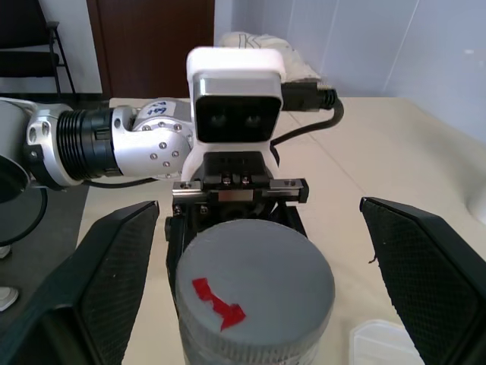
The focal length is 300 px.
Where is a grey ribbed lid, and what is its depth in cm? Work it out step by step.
Position in the image: (254, 281)
Edges: (175, 292), (334, 292)
Span in the image = 334 - 175 = 159 px
Real span: about 4.5 cm
Distance = focal length * real span / span in the image = 300 * 4.5 / 159 = 8.5 cm
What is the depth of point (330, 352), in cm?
25.9
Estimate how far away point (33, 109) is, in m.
0.24
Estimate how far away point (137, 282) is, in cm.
7.9
